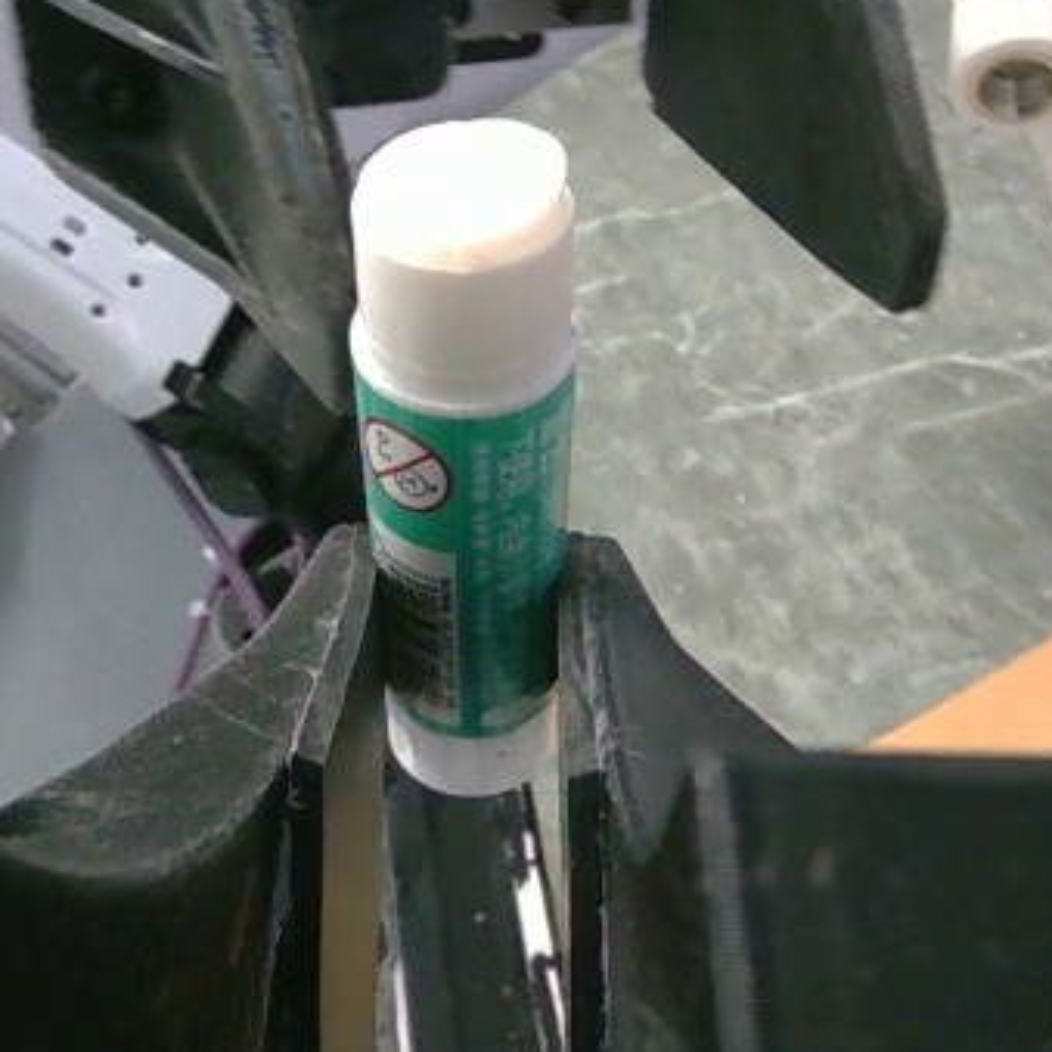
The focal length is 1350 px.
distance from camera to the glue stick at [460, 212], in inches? ~4.0 in
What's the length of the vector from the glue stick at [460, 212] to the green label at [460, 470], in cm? ~2.3 cm
